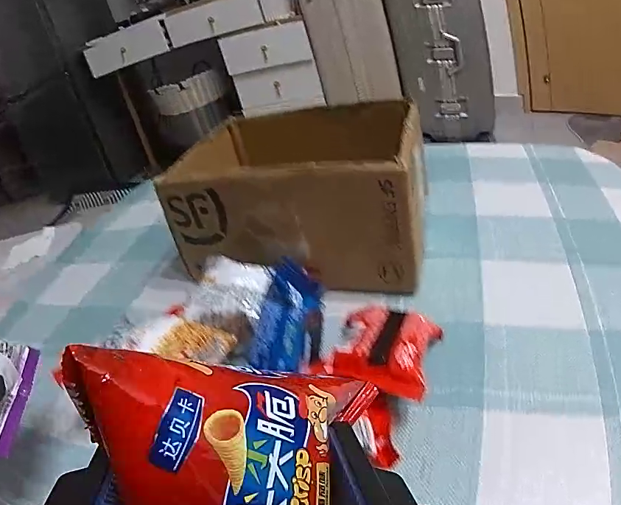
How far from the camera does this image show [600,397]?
8.71 inches

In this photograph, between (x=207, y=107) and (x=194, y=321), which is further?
(x=207, y=107)

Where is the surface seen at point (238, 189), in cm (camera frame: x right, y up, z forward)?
(-5.2, 4.7, 33.1)

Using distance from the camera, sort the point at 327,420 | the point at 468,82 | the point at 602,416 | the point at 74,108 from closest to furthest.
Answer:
the point at 327,420, the point at 602,416, the point at 468,82, the point at 74,108

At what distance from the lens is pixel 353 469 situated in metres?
0.089

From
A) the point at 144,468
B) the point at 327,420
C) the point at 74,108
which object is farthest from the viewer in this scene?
the point at 74,108

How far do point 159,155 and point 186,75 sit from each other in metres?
0.439

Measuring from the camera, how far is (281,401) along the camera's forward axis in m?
0.098

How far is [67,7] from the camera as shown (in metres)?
1.746

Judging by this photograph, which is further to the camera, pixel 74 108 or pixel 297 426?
pixel 74 108

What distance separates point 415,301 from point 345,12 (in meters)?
1.518

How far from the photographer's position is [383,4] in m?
1.499

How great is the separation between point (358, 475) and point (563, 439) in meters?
0.184

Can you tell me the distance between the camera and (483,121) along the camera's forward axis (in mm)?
1638

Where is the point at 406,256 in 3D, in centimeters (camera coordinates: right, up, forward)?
(6.8, -0.1, 31.6)

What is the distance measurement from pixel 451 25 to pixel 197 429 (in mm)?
1719

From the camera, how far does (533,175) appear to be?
46.4 cm

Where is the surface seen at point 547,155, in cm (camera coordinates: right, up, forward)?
(30.2, 13.0, 50.8)

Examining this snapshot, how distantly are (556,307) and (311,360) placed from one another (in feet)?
0.608

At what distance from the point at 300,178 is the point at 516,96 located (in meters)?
2.125

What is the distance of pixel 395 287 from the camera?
13.07 inches

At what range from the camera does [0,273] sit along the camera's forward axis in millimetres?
758

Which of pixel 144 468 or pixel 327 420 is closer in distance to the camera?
pixel 144 468
